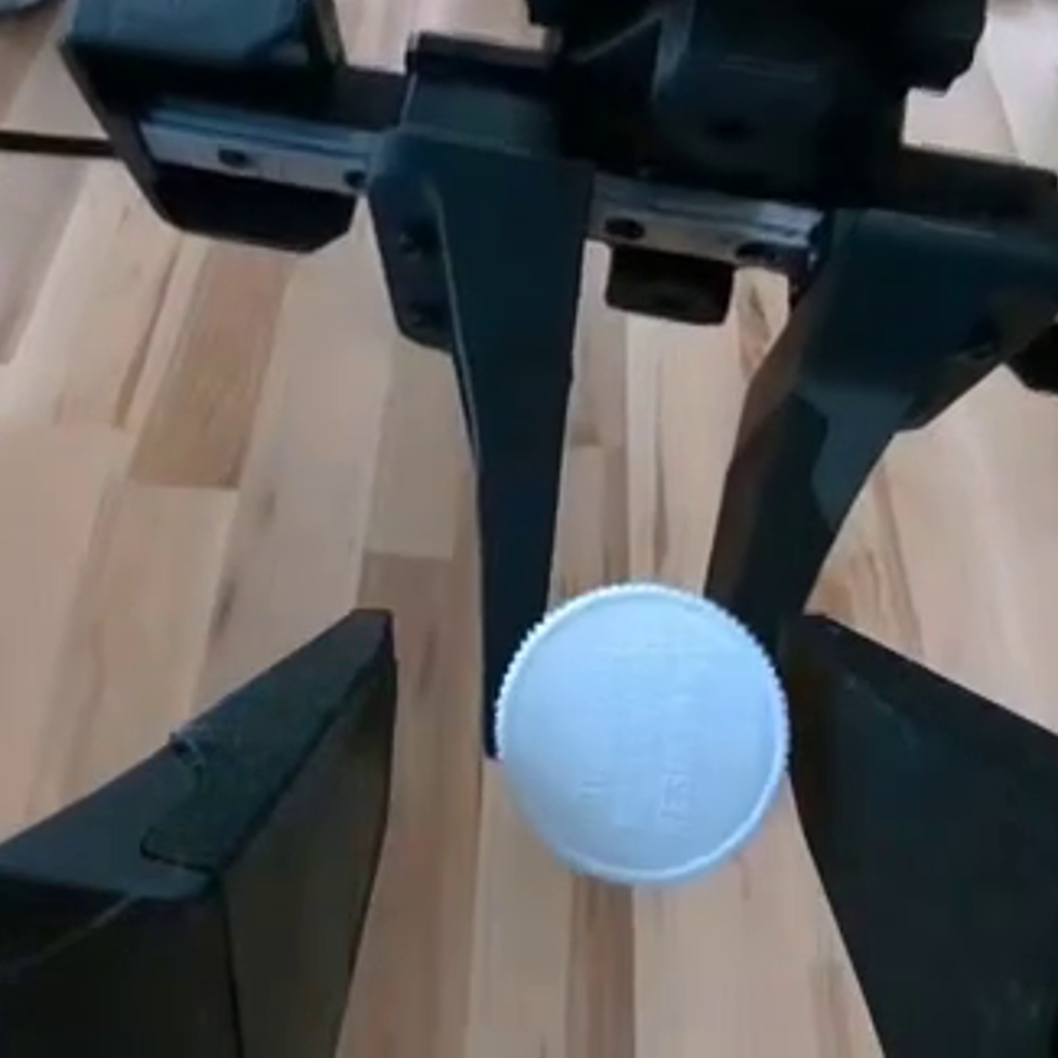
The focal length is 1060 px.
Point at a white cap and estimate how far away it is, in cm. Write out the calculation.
Pixel: (639, 730)
Edge pixels: (496, 734), (786, 734)
Size in pixels = 786 - 496 = 290 px
Real size ≈ 2.6 cm
Depth = focal length * real size / size in pixels = 1060 * 2.6 / 290 = 9.5 cm
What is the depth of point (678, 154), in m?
0.149
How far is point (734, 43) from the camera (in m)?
0.140
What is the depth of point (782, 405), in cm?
14.8
